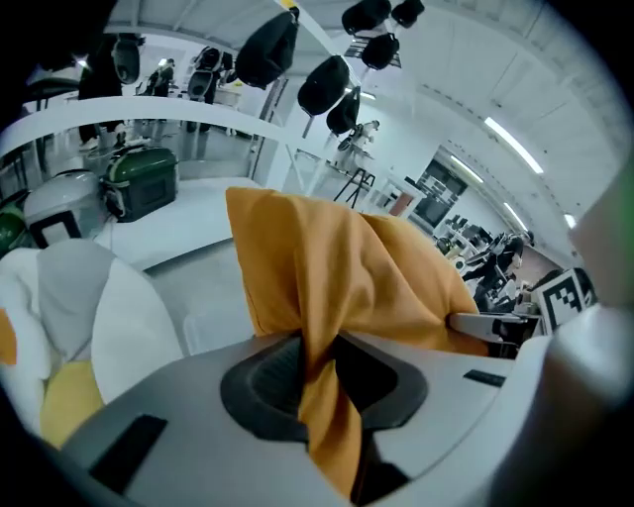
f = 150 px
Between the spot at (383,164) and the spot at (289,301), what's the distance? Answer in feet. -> Approximately 13.7 feet.
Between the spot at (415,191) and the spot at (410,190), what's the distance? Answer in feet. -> Approximately 0.2 feet.
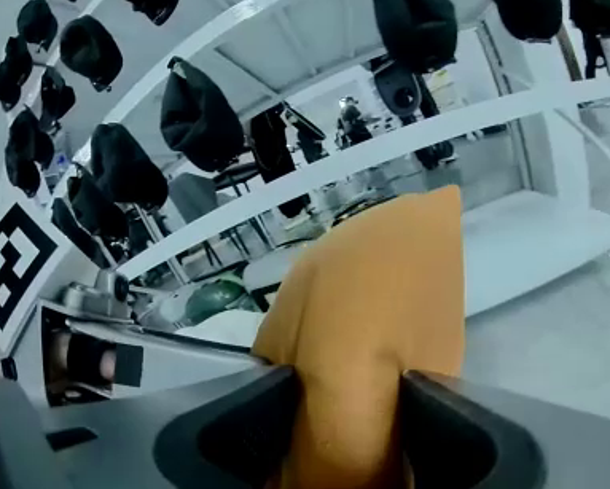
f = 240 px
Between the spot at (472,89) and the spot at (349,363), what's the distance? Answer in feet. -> Approximately 11.1 feet.
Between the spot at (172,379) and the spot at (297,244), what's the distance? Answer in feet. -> Approximately 2.7 feet.
